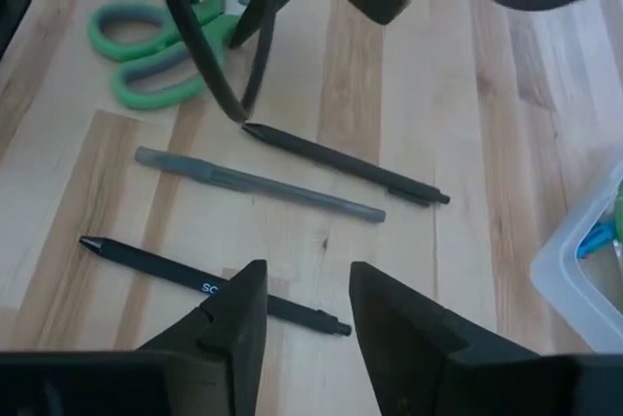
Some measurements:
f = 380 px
Input: is the robot's hand on the left or right of the grey pen @ x=202, y=171 in this shot?
Output: right
Input: In terms of horizontal position, is the black pen @ x=120, y=253 to the right of the gripper? True or false?
Output: false
Input: From the grey pen @ x=202, y=171, which vertical direction in the image leads to the black pen @ x=120, y=253? Say up or down.
Output: down
